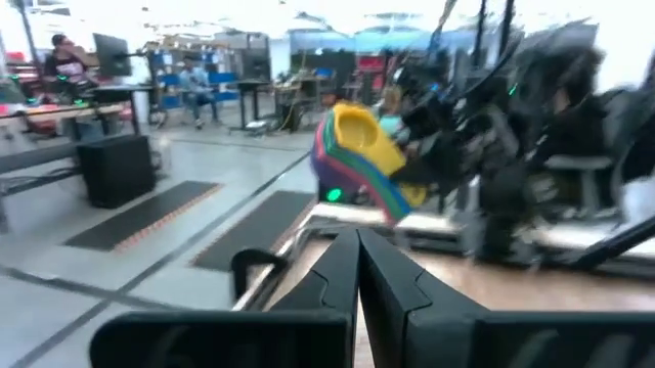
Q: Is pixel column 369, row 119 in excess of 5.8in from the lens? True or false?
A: True.
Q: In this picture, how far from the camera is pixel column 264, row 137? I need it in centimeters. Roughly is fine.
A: 569cm from the camera.
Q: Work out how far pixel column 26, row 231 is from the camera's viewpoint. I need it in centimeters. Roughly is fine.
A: The camera is 254cm from pixel column 26, row 231.
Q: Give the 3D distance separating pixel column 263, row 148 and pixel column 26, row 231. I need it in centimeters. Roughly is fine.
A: roughly 303cm
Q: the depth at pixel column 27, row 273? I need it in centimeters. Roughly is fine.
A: It's roughly 203cm from the lens.
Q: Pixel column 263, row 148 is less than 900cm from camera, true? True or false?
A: True.
